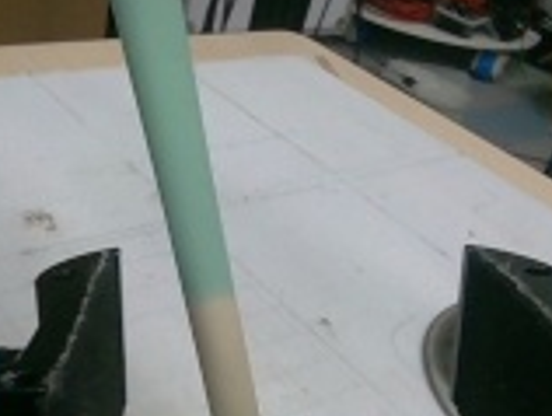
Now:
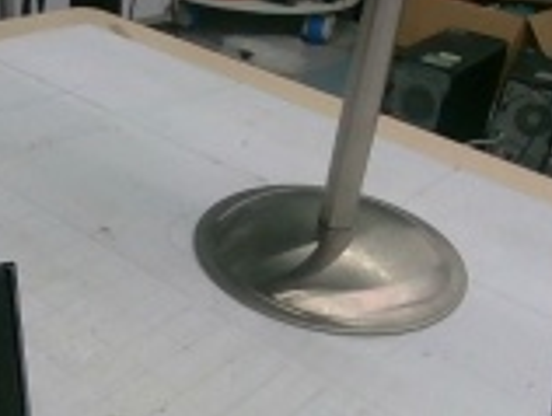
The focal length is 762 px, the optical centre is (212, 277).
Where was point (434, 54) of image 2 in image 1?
out of view
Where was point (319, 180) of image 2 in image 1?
out of view
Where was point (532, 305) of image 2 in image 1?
out of view
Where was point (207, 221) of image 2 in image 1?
[438, 333]
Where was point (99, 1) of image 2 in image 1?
[284, 13]
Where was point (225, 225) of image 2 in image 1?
[458, 342]
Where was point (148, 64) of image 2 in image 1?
[364, 115]
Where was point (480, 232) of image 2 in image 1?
out of view
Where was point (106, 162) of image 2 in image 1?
[323, 233]
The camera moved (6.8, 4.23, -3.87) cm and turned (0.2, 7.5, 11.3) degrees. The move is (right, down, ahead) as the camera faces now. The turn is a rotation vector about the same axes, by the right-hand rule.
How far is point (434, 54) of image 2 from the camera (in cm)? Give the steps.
Same point in image 1: out of view, so can't triangulate
Depth by eye ≈ 181.1 cm
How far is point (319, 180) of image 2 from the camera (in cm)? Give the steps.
Same point in image 1: out of view, so can't triangulate
Depth by eye ≈ 49.4 cm
